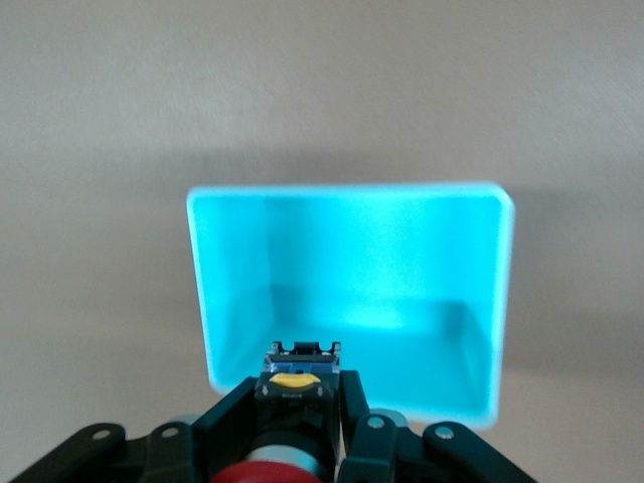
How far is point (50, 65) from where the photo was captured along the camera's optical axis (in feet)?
0.876

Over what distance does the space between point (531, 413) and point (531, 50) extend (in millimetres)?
210

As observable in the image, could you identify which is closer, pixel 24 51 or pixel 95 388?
pixel 24 51

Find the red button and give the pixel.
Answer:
[285,471]

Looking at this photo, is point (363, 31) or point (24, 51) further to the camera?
point (24, 51)

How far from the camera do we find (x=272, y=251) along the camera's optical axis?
0.256 metres

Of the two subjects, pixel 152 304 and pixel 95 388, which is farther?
pixel 95 388

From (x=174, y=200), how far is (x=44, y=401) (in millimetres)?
252

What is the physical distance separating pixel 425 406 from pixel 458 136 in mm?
141

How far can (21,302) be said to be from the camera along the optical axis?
0.333 metres

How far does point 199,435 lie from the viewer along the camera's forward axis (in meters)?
0.109

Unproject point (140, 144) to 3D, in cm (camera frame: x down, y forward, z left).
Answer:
(-6.9, 26.4, 12.6)

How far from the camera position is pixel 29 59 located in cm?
27.0

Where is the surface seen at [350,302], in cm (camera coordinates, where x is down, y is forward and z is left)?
(3.6, 25.1, -1.6)

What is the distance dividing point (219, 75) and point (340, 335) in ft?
0.582

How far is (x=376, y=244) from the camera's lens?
0.778ft

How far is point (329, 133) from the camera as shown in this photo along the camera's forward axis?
9.04 inches

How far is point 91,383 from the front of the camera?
337 millimetres

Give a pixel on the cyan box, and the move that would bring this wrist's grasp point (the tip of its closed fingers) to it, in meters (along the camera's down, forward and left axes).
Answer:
(348, 281), offset (-0.040, 0.084, -0.025)
